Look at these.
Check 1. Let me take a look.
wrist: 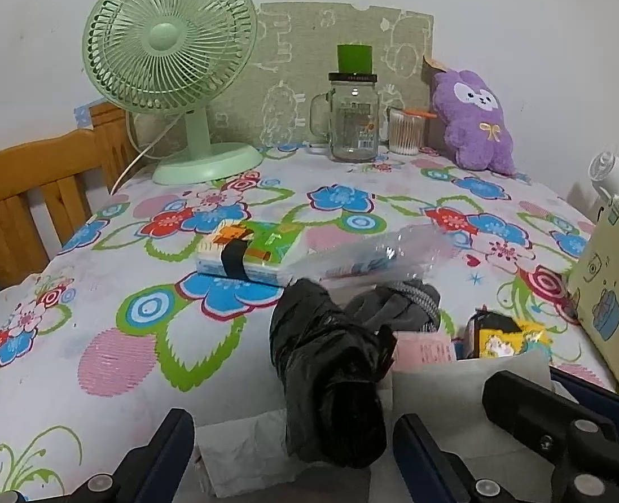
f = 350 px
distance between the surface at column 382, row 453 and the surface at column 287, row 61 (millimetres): 627
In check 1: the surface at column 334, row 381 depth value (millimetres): 94
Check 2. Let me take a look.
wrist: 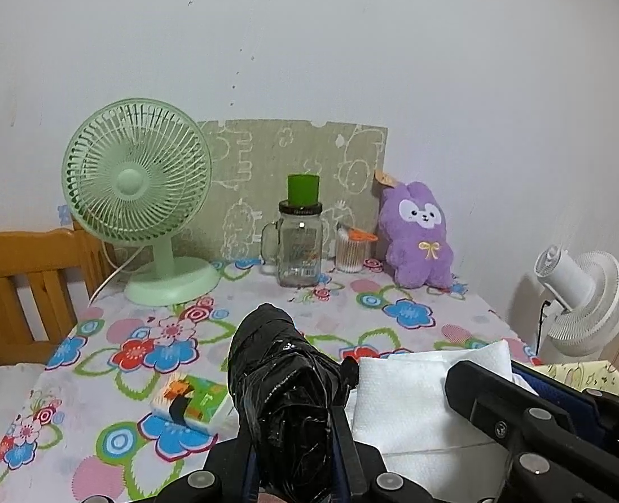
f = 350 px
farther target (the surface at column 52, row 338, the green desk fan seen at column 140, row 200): surface at column 52, row 338
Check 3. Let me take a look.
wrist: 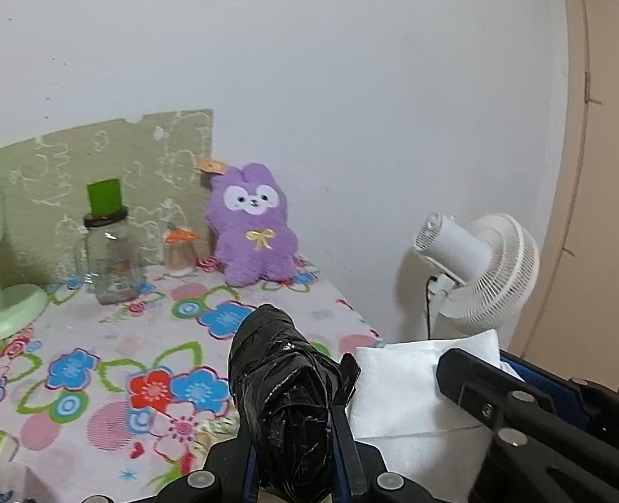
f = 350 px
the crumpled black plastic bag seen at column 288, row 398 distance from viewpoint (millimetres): 101
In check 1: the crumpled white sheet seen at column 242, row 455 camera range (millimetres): 114
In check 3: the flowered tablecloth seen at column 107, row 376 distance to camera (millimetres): 327
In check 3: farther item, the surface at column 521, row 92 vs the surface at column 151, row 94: surface at column 521, row 92
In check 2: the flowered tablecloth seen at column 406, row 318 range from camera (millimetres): 515
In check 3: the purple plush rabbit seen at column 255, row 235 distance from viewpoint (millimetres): 542
